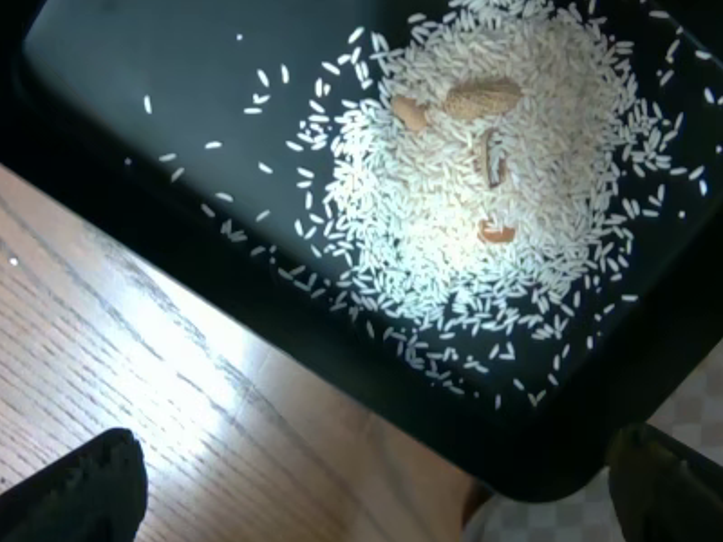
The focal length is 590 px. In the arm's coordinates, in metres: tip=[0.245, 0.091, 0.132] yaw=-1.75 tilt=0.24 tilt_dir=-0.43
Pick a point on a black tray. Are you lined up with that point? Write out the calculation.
Black tray: at (535, 454)
Spot straight below the gripper: (350, 256)
Error right in the picture: about 0.077 m
Error up in the picture: about -0.081 m
Picture right, in the arm's axes = (cos(yaw), sin(yaw)) = (cos(-1.75), sin(-1.75)) = (-0.178, -0.984)
Picture up, in the arm's axes = (-sin(yaw), cos(yaw)) = (0.984, -0.178)
Move = error right * picture right + error up * picture up = 0.077 * (-0.178, -0.984) + (-0.081) * (0.984, -0.178) = (-0.093, -0.061) m
New position = tip + move = (0.245, 0.091) + (-0.093, -0.061) = (0.152, 0.030) m
Length of the move = sqrt((-0.093)^2 + (-0.061)^2) = 0.111 m
Lined up (within 0.02 m)? 0.111 >= 0.02, so no
